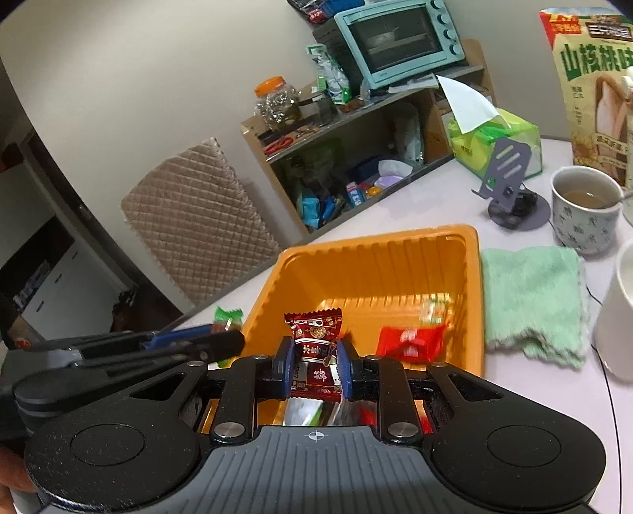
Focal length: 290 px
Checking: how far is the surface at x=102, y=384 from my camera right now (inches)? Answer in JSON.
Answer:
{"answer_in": 3.2}
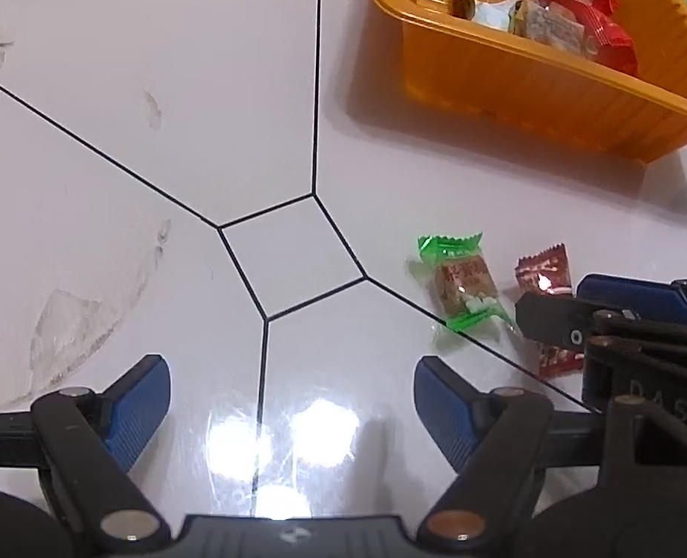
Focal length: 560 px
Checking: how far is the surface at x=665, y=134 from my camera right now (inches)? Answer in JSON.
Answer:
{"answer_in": 10.1}
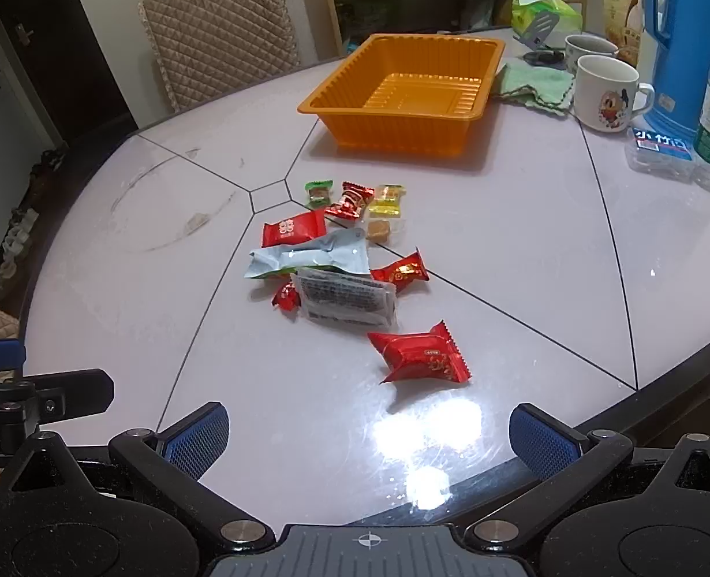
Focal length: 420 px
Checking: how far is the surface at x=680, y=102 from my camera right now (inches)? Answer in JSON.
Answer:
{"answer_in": 16.0}
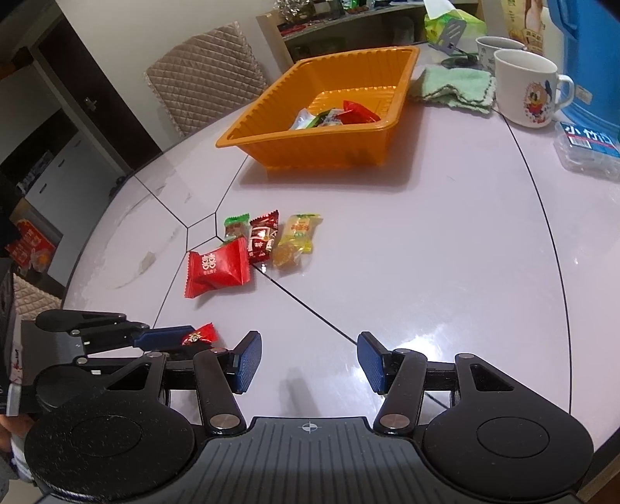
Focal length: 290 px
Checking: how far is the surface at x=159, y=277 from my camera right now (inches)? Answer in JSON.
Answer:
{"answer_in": 12.7}
